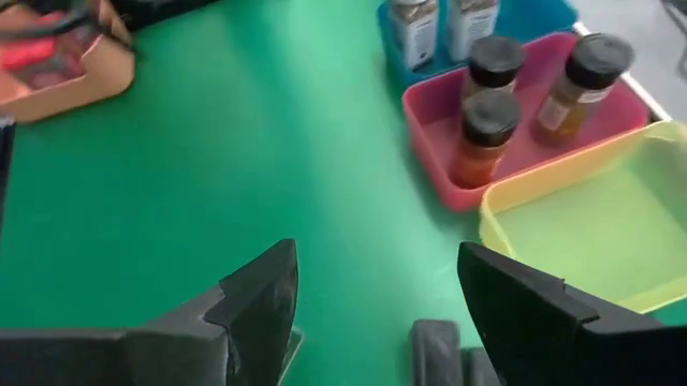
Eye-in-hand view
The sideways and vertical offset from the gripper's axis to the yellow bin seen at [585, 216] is 218 mm to the right and 80 mm down.
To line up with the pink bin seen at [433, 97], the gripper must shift right.
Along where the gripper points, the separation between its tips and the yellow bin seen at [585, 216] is 211 mm.
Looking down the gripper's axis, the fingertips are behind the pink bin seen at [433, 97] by 284 mm.
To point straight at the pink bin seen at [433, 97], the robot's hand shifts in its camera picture up.
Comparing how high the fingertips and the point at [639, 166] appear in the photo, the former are lower.
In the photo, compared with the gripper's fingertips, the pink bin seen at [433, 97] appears higher.
